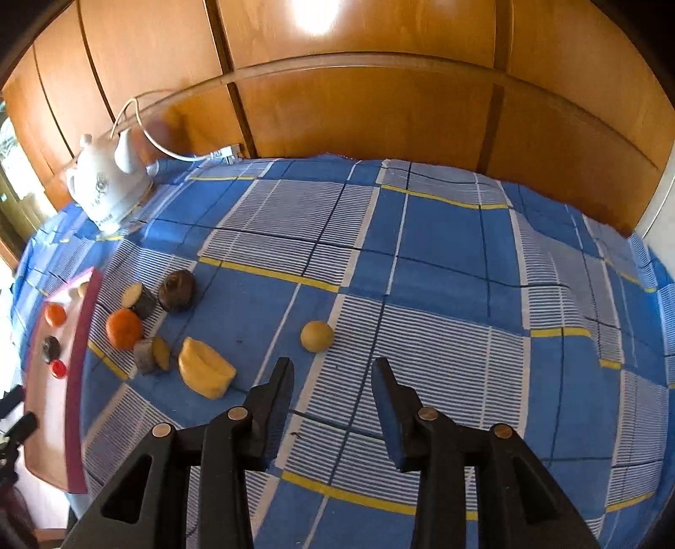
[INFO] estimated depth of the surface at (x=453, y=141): 29.3 centimetres
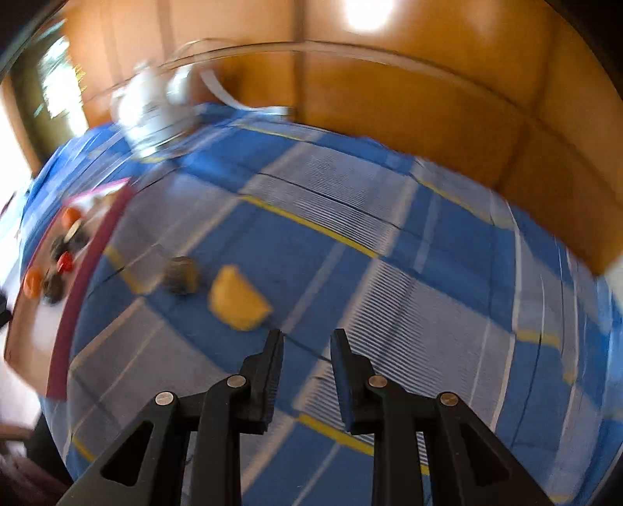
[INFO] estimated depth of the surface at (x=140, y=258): 21.4 centimetres
